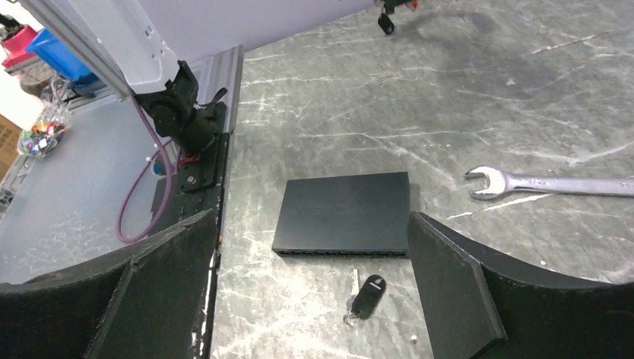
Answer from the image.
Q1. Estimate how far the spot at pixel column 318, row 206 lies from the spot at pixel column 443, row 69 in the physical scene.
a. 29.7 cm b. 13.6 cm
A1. a

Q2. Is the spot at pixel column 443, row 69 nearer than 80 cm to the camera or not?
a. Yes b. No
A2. a

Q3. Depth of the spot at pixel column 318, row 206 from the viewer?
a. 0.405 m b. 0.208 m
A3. a

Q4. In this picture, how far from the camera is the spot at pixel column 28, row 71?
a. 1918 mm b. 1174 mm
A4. b

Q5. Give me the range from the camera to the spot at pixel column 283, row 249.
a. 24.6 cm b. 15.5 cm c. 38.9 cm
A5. c

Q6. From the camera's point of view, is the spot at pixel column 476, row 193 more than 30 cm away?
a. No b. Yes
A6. b

